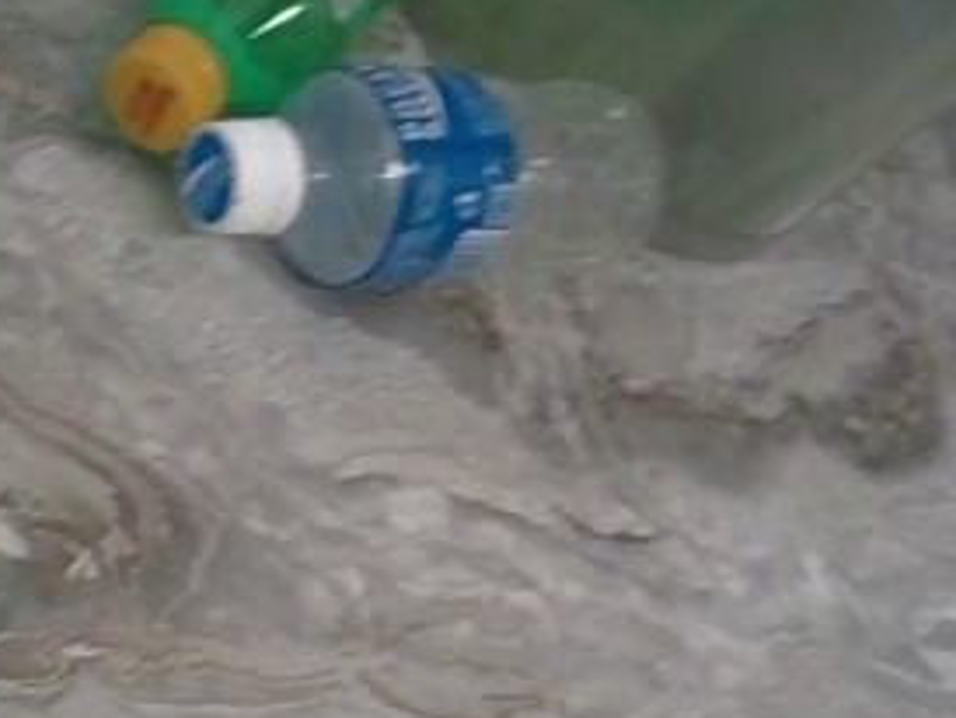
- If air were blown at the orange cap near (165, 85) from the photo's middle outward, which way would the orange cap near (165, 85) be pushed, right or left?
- Left
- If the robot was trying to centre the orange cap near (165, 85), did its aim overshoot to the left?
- No
